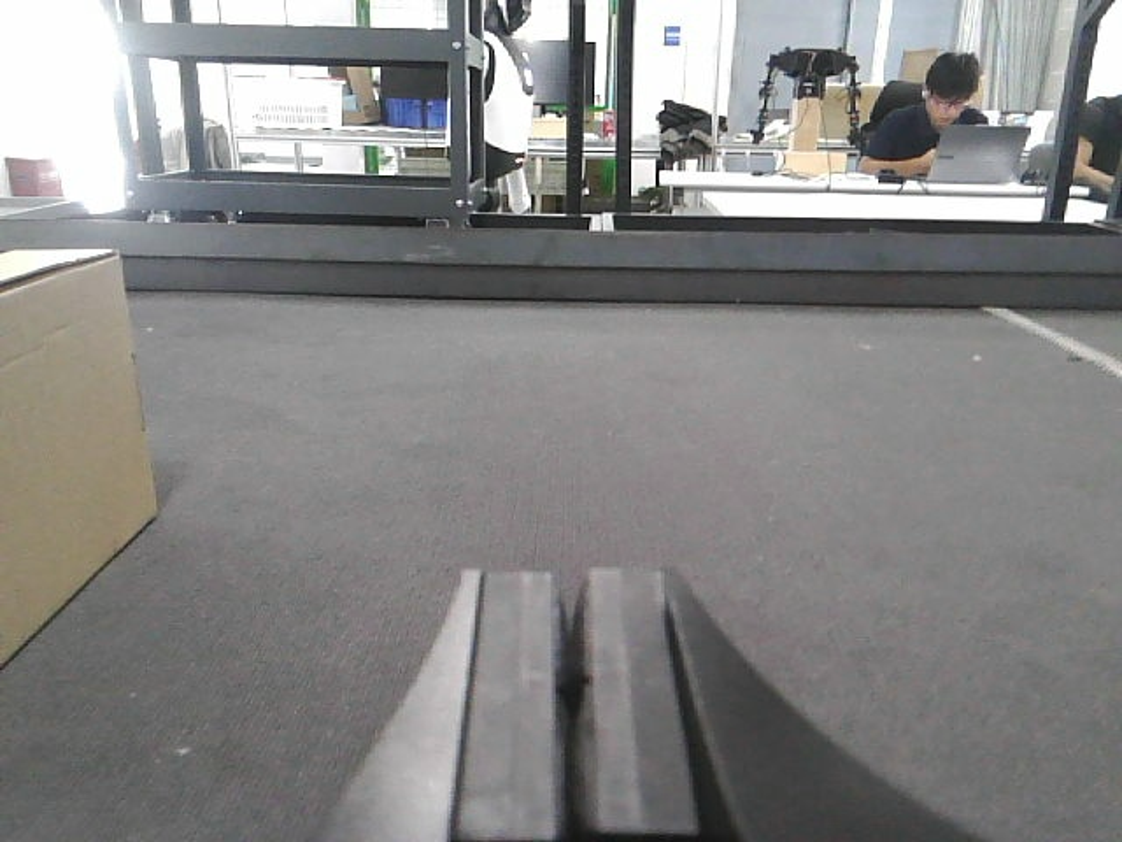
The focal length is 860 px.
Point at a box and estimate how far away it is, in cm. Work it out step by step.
Pixel: (76, 469)
Endpoints: (78, 251), (78, 590)
Size in the image = 590 - 251 = 339 px
True size ~ 16.4 cm
Distance = focal length * true size / size in the image = 860 * 16.4 / 339 = 41.6 cm
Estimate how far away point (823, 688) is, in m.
0.36
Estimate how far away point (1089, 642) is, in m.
0.39
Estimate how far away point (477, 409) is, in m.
0.67
